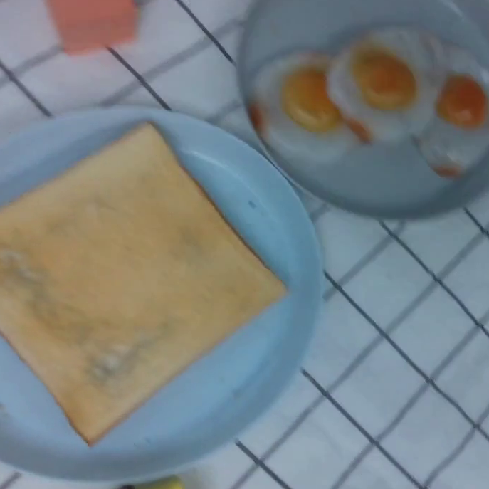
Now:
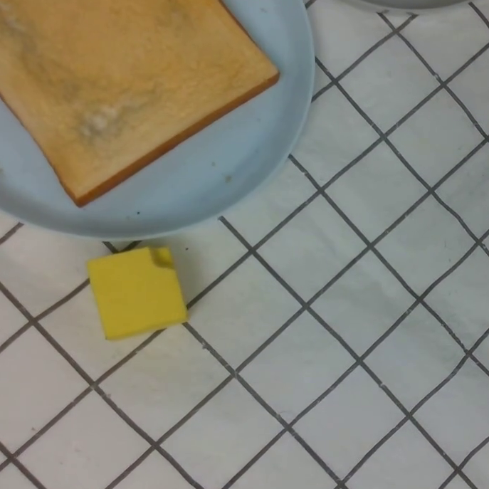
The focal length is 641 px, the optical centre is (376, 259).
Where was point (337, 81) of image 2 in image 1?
[340, 286]
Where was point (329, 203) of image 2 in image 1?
[334, 405]
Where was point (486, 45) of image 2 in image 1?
[474, 240]
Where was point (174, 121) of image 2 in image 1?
[186, 351]
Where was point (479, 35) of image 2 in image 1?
[467, 232]
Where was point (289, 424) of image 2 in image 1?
out of view
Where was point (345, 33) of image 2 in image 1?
[344, 237]
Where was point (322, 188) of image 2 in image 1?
[326, 391]
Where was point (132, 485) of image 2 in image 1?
out of view
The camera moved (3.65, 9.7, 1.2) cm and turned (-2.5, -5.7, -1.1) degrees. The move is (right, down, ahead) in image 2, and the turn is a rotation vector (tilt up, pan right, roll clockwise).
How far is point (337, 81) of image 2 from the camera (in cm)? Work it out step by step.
Same point in image 1: (340, 286)
Lens distortion: small
Without the rotation = (340, 286) rotated by (2.5, 5.7, 1.1) degrees = (404, 258)
Shift in y = 258 - 81 = 177 px
Pixels from centre = 258 - 259 = -1 px
Depth = (focal length * move down - pixels from centre * move ahead) / shift = (641 * 9.7 - (-1) * 1.2) / 177 = (6217.7 - (-1.2)) / 177 = 6218.9 / 177 = 35.1 cm
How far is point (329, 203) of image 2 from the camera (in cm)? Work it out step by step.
Same point in image 1: (334, 405)
Lens distortion: small
Without the rotation = (334, 405) rotated by (2.5, 5.7, 1.1) degrees = (395, 375)
Shift in y = 375 - 203 = 172 px
Pixels from centre = 375 - 259 = 116 px
Depth = (focal length * move down - pixels from centre * move ahead) / shift = (641 * 9.7 - 116 * 1.2) / 172 = (6217.7 - 139.2) / 172 = 6078.5 / 172 = 35.3 cm
